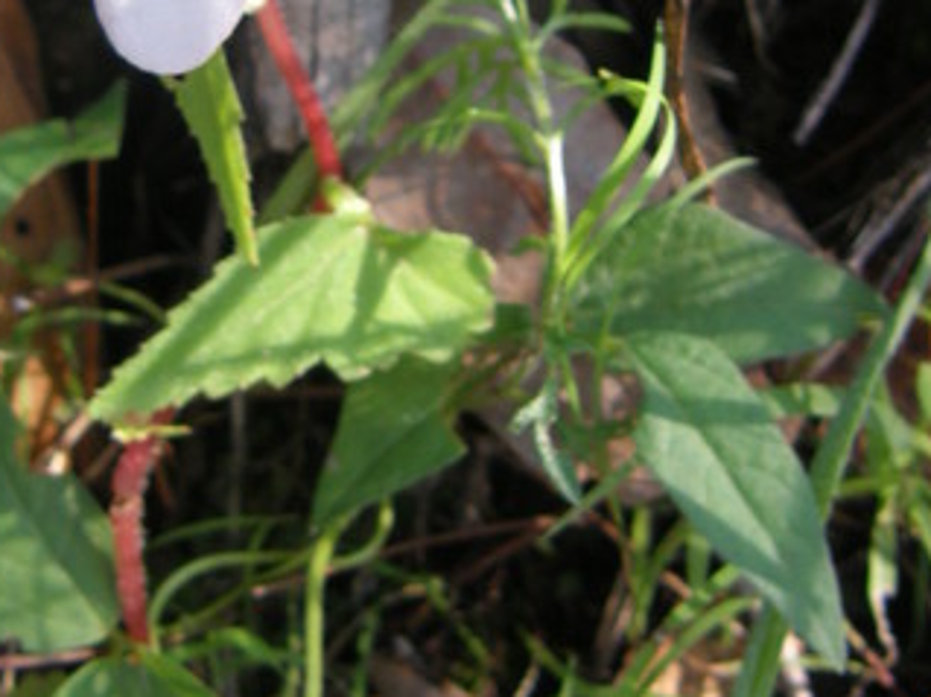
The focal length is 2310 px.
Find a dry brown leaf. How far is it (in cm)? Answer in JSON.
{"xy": [39, 208], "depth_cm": 26.5}
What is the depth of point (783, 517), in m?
0.207
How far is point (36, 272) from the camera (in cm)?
25.3
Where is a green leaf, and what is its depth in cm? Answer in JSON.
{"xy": [307, 313], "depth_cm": 21.9}
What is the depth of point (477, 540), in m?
0.261
